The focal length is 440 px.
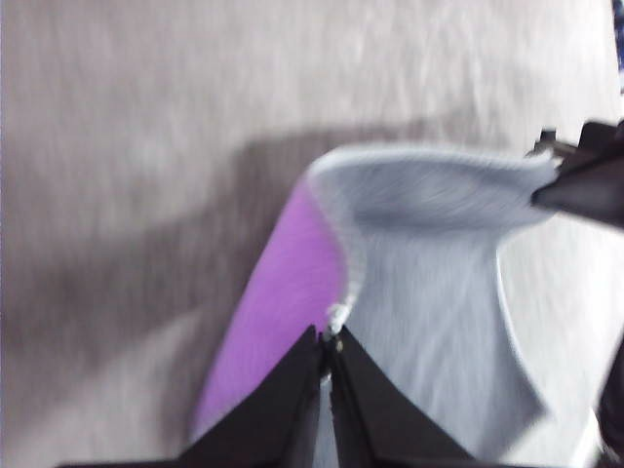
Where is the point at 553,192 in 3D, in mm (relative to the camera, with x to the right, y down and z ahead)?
(120, -21, 233)

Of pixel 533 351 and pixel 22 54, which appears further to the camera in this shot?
pixel 533 351

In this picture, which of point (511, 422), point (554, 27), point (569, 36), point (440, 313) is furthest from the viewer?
point (569, 36)

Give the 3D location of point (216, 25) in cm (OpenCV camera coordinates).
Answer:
(-3.8, -7.3, 15.7)

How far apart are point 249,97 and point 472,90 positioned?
0.659 feet

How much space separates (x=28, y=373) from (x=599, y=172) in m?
0.244

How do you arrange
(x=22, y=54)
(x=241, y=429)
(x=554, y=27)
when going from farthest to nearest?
(x=554, y=27), (x=22, y=54), (x=241, y=429)

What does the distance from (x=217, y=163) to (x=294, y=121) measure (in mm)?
44

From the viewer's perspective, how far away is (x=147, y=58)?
13.8cm

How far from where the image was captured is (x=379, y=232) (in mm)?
219

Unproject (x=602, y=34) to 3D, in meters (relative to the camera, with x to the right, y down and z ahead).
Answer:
(0.405, -0.290, 0.647)

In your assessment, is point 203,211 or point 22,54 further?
point 203,211

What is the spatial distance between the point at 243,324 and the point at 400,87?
158 millimetres

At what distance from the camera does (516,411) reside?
31.2 cm

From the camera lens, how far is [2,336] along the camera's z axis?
107 millimetres

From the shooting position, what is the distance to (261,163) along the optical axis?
168 mm

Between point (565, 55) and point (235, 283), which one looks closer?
point (235, 283)

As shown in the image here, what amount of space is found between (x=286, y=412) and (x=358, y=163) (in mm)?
142

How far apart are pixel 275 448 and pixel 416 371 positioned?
0.586ft

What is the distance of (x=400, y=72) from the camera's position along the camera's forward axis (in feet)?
0.797

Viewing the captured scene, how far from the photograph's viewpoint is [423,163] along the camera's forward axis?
24.2 cm

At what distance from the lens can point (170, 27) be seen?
0.473 ft

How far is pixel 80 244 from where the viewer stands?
12.0 cm
